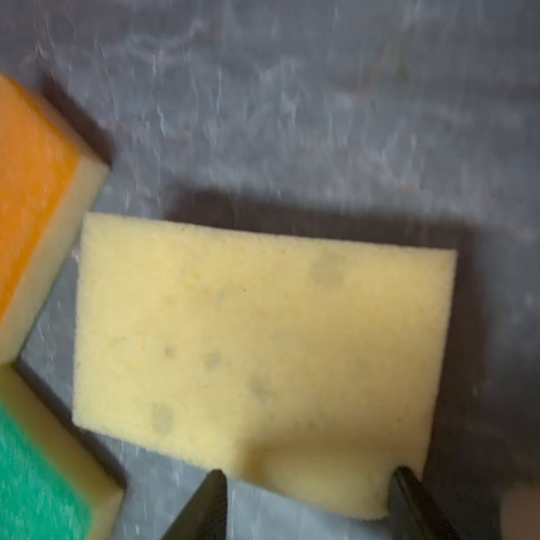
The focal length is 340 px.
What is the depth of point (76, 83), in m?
0.165
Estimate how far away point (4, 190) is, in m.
0.156
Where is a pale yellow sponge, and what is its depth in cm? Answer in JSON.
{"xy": [260, 349], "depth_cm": 9.5}
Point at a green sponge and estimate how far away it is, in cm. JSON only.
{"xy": [27, 496], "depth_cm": 15.1}
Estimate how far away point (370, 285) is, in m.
0.086
